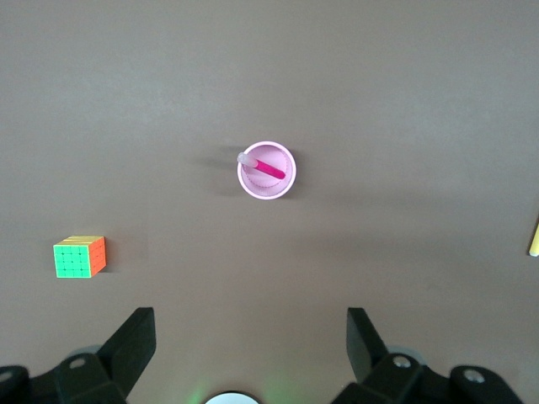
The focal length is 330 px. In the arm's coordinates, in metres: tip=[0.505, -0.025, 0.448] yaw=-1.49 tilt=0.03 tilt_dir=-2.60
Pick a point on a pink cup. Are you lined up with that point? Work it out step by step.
Pink cup: pixel (290, 182)
Going straight down, the gripper lands at: (262, 210)
Error right in the image ~ 0.047 m
Error up in the image ~ 0.056 m
Image right, in the arm's axes = (cos(yaw), sin(yaw)) = (cos(-1.49), sin(-1.49)) = (0.081, -0.997)
Image up, in the arm's axes = (-sin(yaw), cos(yaw)) = (0.997, 0.081)
Move = error right * image right + error up * image up = 0.047 * (0.081, -0.997) + 0.056 * (0.997, 0.081) = (0.060, -0.042) m
Goal = tip + move = (0.505, -0.025) + (0.060, -0.042) = (0.565, -0.067) m
Distance to move = sqrt(0.060**2 + (-0.042)**2) = 0.073 m
Lined up (within 0.02 m)? 0.073 >= 0.02, so no
